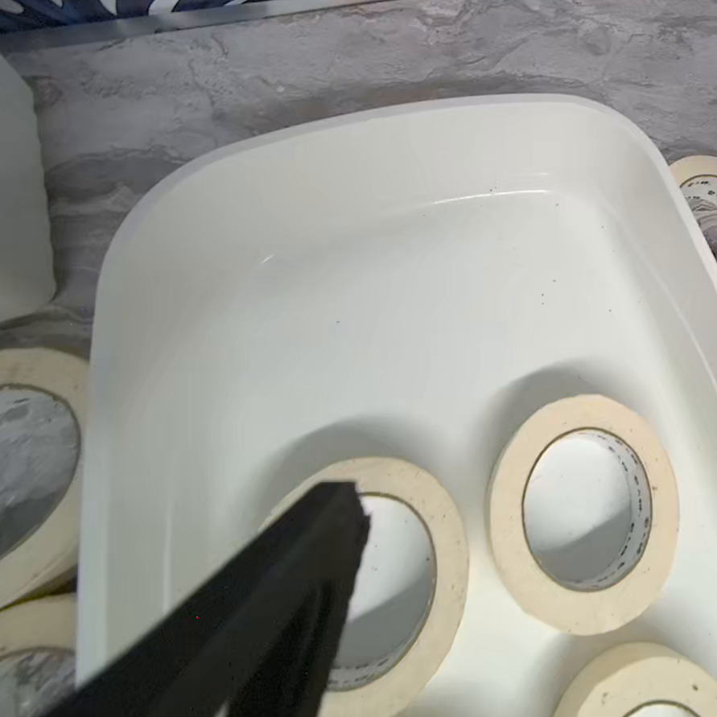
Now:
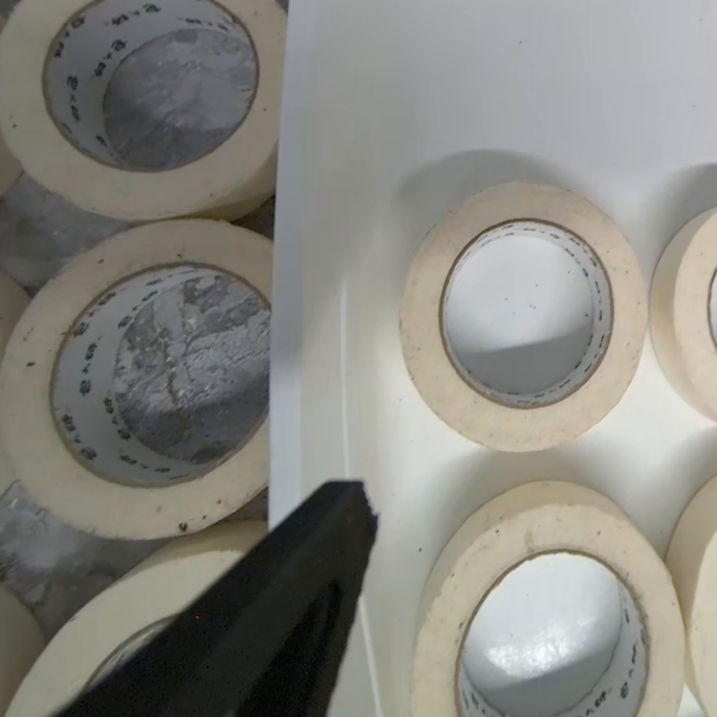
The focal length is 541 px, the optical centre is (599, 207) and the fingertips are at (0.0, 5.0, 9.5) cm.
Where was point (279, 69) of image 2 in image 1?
[86, 436]
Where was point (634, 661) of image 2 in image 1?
out of view
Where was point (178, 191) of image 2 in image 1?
[0, 584]
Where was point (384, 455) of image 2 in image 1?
out of view
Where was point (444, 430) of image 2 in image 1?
out of view
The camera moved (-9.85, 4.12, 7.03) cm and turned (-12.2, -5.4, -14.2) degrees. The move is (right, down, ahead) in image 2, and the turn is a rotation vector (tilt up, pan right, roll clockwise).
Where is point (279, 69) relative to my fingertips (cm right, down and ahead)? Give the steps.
Same point in image 1: (86, 436)
Lens distortion: small, but non-square pixels can throw off triangulation
Depth ≈ 24.2 cm
Right of the camera ≈ -14.3 cm
Down from the camera ≈ -5.7 cm
From the fingertips = (right, down, depth) − fingertips = (-14.3, -5.7, 24.2) − (0.0, 5.0, 9.5) = (-14.3, -10.7, 14.7) cm
Between the fingers? no
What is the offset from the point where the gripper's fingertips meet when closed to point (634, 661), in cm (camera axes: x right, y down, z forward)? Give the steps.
Same point in image 1: out of view, so can't triangulate
Depth ≈ 24.1 cm
Right of the camera ≈ 1.6 cm
Down from the camera ≈ 19.0 cm
From the fingertips = (right, down, depth) − fingertips = (1.6, 19.0, 24.1) − (0.0, 5.0, 9.5) = (1.6, 14.0, 14.6) cm
Between the fingers? no
